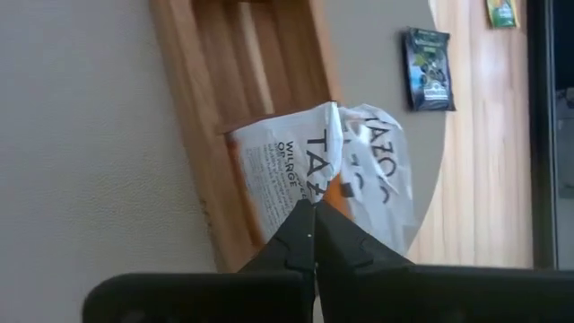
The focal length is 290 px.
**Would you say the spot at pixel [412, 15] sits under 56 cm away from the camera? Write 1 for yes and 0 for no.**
1

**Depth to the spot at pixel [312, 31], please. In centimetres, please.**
Estimated at 15.6 cm.

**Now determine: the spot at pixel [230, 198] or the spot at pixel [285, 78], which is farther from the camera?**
That's the spot at pixel [285, 78].

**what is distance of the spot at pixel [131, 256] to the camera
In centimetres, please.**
That's 15.2 cm.

